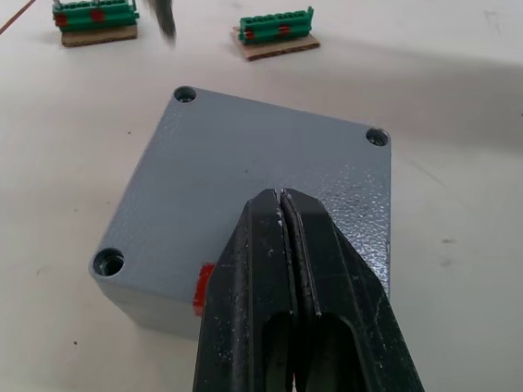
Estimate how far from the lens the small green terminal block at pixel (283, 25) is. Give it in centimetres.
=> Approximately 22.7 cm.
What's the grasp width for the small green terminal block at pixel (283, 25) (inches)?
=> 0.6 in or so.
